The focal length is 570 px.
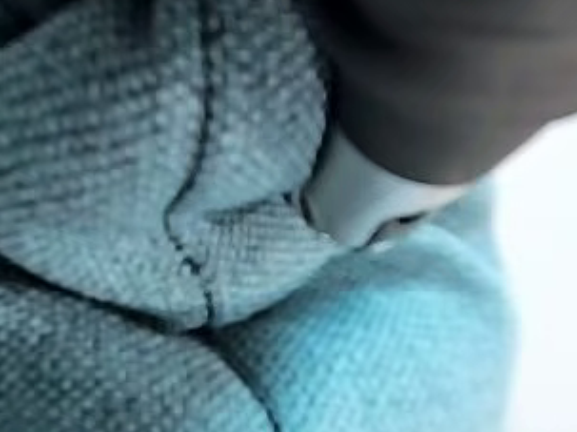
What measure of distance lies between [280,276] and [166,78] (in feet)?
0.108

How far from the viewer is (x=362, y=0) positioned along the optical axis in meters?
0.064

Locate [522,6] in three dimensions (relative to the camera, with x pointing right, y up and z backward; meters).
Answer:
(0.024, 0.021, -0.059)

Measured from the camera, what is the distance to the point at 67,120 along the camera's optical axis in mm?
65

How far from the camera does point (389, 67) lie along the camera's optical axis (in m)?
0.068

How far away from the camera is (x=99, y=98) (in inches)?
2.57

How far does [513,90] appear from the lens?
0.068 meters

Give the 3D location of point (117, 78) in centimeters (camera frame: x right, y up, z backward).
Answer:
(-2.0, 1.6, -6.5)

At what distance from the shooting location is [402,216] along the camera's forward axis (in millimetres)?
79

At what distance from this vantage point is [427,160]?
0.244ft

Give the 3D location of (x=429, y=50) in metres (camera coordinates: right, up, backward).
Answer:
(0.016, 0.019, -0.065)

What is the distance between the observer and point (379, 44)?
6.7 centimetres

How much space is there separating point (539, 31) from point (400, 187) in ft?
0.080

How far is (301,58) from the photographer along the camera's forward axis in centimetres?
7.1
